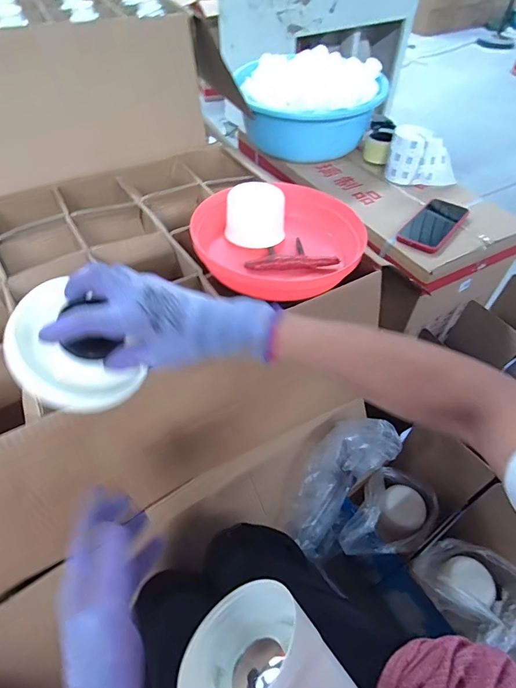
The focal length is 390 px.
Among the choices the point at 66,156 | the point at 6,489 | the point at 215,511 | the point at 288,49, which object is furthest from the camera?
the point at 288,49

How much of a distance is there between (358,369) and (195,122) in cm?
65.2

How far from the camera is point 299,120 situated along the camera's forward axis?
82.5 cm

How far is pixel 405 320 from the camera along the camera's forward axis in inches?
30.48

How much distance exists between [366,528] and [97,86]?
2.865ft

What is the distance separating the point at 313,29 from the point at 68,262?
1740mm

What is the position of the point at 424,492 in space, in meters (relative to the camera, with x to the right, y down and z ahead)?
(0.305, 0.273, 0.722)

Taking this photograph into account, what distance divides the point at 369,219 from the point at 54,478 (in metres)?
0.703

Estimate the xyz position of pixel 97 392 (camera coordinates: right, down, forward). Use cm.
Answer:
(-14.5, 4.4, 35.7)

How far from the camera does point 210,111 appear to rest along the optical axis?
1232mm

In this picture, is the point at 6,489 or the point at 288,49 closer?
the point at 6,489

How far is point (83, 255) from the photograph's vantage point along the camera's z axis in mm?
557

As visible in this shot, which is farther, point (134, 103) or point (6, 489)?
point (134, 103)

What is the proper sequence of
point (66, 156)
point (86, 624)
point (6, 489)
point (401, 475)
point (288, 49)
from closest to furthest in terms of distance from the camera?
point (86, 624)
point (6, 489)
point (66, 156)
point (401, 475)
point (288, 49)

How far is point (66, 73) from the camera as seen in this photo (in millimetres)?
651

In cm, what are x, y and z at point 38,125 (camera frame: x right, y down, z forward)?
(-36.5, -36.4, 65.4)

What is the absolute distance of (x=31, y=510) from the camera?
1.400ft

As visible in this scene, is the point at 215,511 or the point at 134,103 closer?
the point at 215,511

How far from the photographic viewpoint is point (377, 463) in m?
0.656

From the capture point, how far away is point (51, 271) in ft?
1.785

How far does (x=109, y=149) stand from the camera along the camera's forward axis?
69.6 centimetres

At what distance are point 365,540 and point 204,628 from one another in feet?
1.179

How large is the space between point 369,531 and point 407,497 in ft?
0.354
